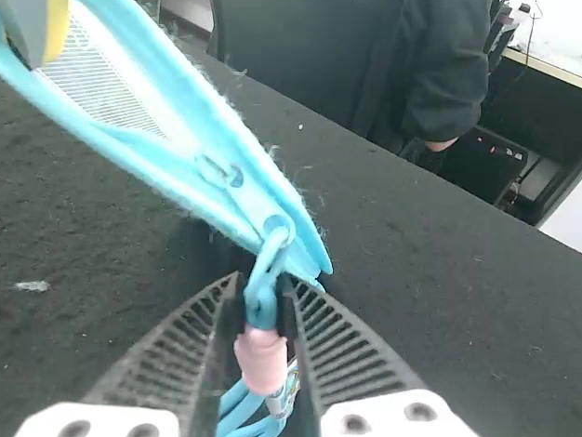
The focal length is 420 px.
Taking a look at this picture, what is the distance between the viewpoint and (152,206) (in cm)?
29.8

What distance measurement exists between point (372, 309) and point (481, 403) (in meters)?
0.080

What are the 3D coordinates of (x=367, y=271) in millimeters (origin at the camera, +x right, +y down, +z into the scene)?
(55, 38, 304)

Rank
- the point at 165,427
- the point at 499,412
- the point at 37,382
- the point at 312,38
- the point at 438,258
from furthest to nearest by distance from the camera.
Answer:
the point at 312,38 > the point at 438,258 > the point at 499,412 > the point at 37,382 > the point at 165,427

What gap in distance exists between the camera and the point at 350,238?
1.070 feet

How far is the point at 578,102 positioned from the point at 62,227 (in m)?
1.518

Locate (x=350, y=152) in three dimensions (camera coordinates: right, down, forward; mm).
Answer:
(60, -66, 426)

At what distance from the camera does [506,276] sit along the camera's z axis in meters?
0.340

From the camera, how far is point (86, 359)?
0.687 ft

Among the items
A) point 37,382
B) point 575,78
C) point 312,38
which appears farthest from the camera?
point 575,78

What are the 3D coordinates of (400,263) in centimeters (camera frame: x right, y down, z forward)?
(8.2, 3.4, 31.9)

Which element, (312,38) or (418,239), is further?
(312,38)

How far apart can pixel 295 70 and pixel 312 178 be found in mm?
408

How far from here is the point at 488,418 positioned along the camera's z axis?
24.2 centimetres

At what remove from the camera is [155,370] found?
8.9 centimetres

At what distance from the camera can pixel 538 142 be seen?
142.4 cm

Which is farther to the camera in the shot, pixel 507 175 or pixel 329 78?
pixel 507 175

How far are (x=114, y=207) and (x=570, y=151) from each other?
5.061 ft

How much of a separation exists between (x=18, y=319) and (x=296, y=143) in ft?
0.903

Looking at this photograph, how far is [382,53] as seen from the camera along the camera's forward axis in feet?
2.126

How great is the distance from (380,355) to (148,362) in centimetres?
5.1

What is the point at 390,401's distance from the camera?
0.262 ft

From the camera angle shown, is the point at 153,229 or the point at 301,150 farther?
the point at 301,150
